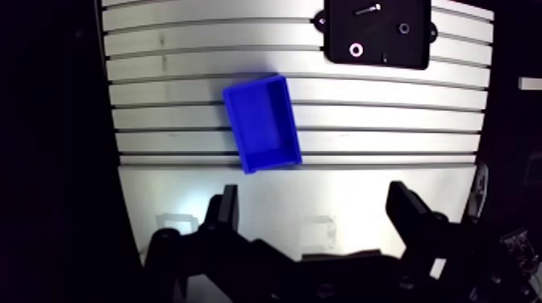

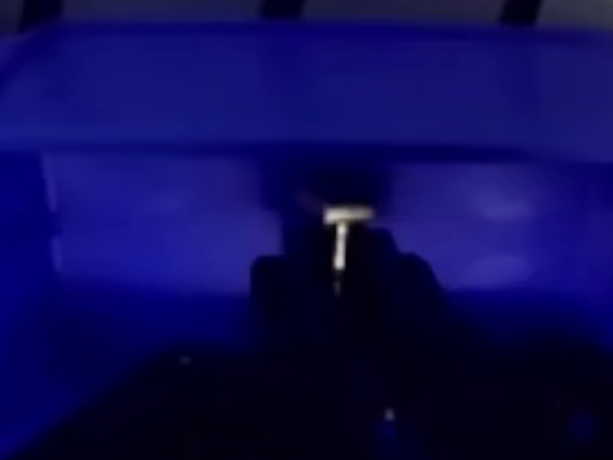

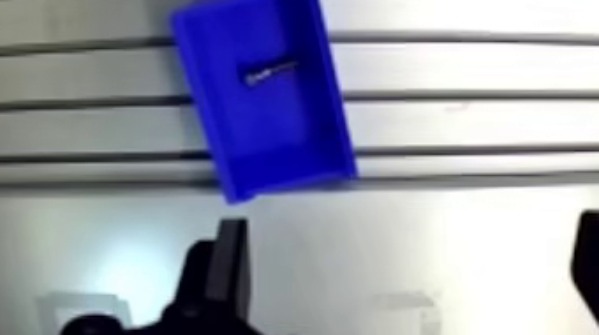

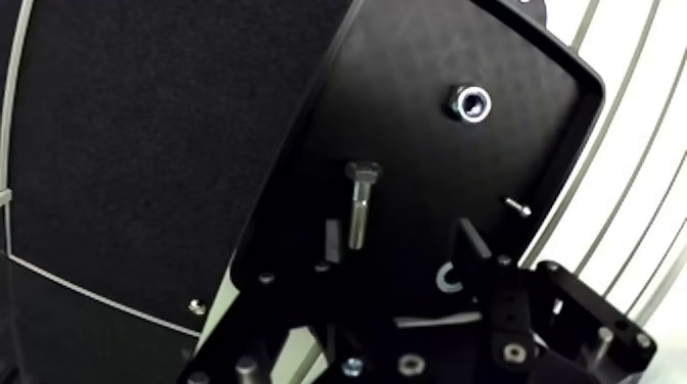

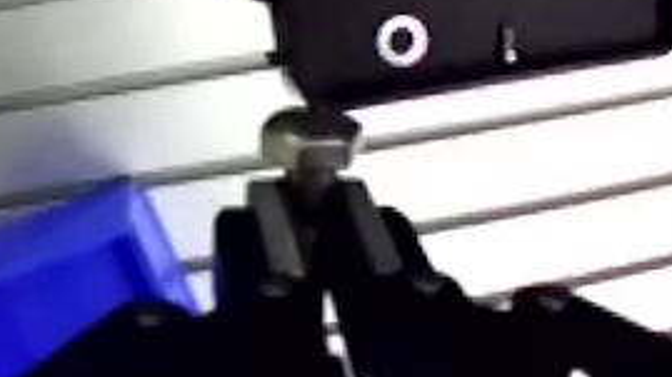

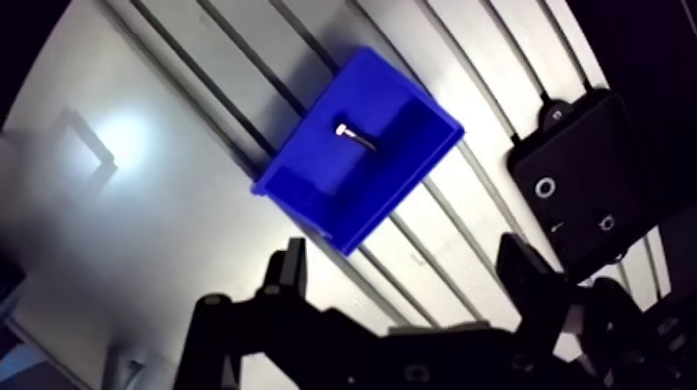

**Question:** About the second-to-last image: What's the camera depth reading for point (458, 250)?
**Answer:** about 50.5 centimetres

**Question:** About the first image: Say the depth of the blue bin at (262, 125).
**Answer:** about 57.6 centimetres

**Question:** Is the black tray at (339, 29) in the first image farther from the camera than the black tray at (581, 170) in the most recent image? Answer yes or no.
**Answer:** yes

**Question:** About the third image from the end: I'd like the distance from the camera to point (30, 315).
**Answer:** about 139.3 centimetres

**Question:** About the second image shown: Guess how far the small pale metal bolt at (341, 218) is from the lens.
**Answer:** about 18.4 centimetres

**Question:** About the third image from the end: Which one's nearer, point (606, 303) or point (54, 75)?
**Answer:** point (606, 303)

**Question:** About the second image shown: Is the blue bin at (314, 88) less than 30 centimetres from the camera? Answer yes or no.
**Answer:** yes

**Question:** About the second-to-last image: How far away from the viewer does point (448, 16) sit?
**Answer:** about 45.4 centimetres

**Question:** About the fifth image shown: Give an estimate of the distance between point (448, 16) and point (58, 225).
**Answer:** about 20.8 centimetres

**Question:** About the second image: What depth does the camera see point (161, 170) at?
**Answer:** about 19.2 centimetres

